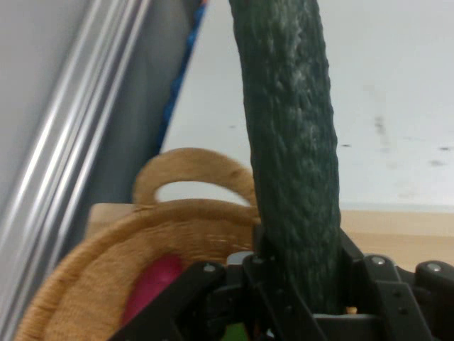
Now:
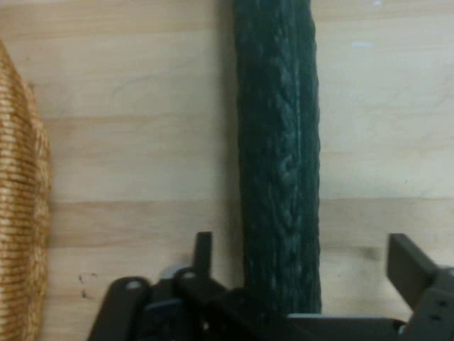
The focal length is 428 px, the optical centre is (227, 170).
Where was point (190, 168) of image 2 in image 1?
out of view
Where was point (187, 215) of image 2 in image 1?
out of view
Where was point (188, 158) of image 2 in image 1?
out of view
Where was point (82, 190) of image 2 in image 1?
out of view
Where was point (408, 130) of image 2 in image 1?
out of view
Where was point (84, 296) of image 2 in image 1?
out of view
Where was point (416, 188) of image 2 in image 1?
out of view
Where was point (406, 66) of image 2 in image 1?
out of view
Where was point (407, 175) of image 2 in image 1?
out of view
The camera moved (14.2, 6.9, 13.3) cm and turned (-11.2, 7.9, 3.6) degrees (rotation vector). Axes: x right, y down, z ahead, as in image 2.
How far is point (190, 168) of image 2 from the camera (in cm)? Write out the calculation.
Match in image 1: out of view, so can't triangulate
Depth ≈ 20.5 cm
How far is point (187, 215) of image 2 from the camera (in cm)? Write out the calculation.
Match in image 1: out of view, so can't triangulate
Depth ≈ 20.2 cm
